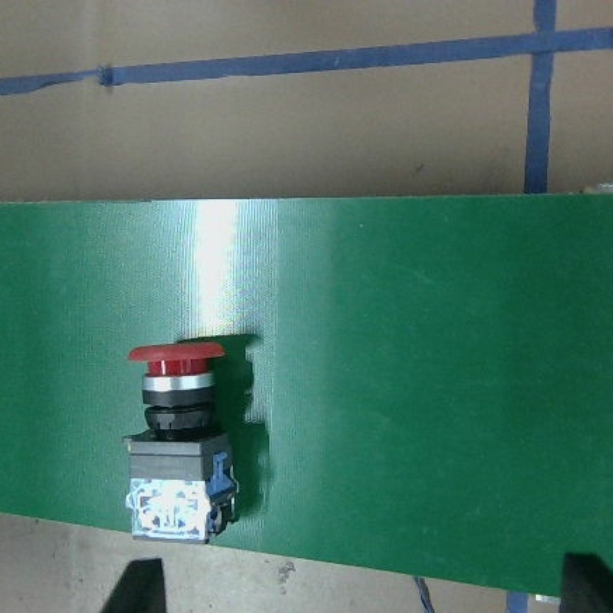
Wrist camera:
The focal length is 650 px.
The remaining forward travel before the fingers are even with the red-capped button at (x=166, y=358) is 0.115 metres.
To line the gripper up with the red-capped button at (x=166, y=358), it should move 0.072 metres to the left and 0.036 metres up.
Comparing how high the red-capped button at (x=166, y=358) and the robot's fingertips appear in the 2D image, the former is higher.
